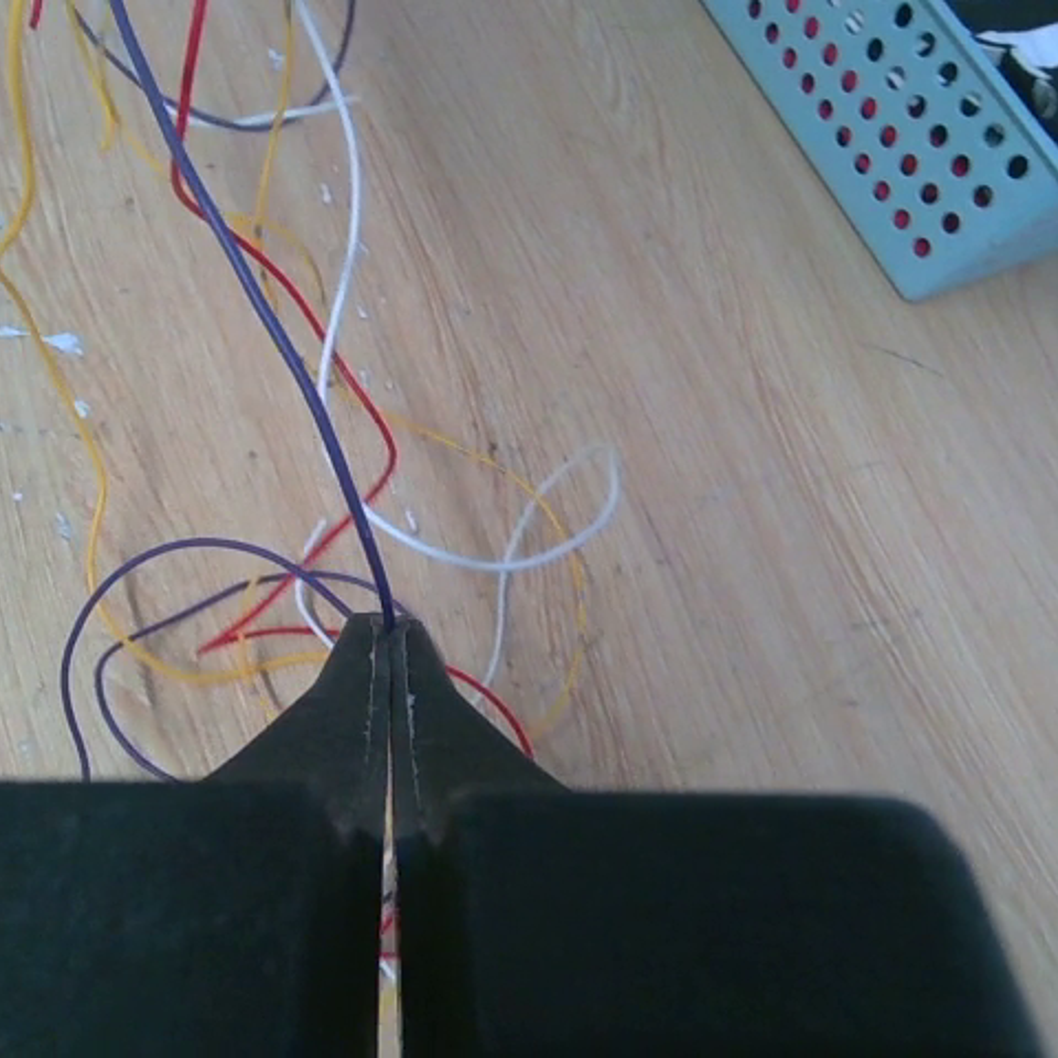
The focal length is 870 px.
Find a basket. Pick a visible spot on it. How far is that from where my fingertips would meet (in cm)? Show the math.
Where the fingertips would meet: pixel (381, 638), depth ≈ 14.9 cm
Basket: pixel (951, 181), depth ≈ 33.3 cm
Ahead = object depth − fingertip depth = 33.3 − 14.9 = 18.4 cm
Right of the fingertips ≈ 21.4 cm
Down from the fingertips ≈ -15.5 cm
Total distance = √(ahead² + right² + down²) = √(18.4² + 21.4² + (-15.5)²) = 32.2 cm
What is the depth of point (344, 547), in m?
0.27
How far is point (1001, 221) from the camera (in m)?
0.32
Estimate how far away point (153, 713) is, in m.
0.24
